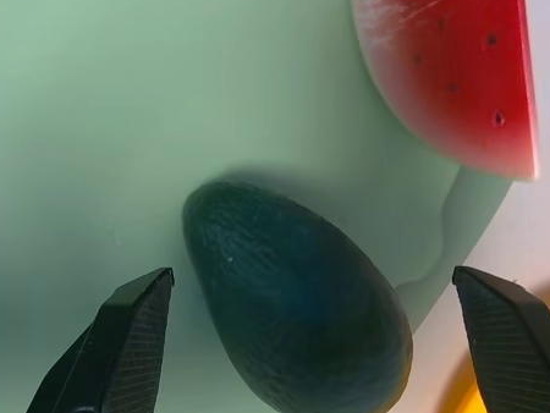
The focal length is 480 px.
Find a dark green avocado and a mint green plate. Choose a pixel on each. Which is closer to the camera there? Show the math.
Dark green avocado: at (312, 325), depth ≈ 14.6 cm
Mint green plate: at (81, 93), depth ≈ 16.8 cm
Compare the depths: 14.6 < 16.8
Closer to the camera: dark green avocado
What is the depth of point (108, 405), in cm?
8.1
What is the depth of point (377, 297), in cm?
15.6
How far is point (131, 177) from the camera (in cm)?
17.5
